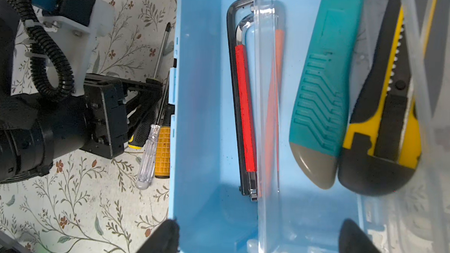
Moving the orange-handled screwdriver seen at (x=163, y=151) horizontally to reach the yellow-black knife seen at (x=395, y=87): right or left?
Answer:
right
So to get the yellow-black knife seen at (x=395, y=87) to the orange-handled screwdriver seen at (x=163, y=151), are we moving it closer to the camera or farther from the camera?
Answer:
farther
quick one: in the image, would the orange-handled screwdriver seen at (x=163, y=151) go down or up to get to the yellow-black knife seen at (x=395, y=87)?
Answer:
up
